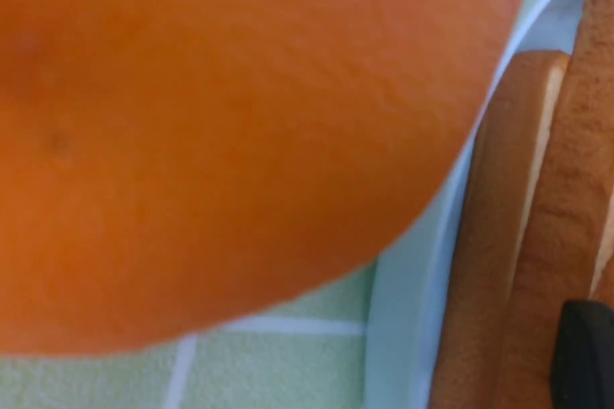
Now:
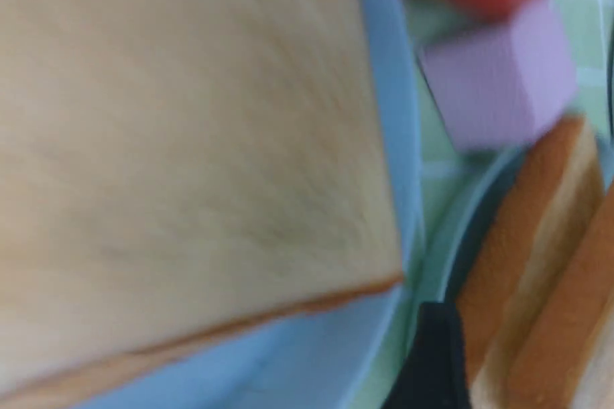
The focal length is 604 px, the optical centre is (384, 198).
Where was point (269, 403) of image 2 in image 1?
out of view
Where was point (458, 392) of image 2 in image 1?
on the gripper
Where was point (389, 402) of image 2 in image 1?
on the gripper
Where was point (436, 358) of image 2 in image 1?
on the gripper
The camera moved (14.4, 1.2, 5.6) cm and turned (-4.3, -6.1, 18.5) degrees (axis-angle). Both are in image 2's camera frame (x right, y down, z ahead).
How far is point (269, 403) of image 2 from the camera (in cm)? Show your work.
Same point in image 1: out of view, so can't triangulate
Depth ≈ 15.1 cm
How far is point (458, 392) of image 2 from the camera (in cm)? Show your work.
Same point in image 1: it moves with the camera, so can't triangulate
Depth ≈ 8.6 cm
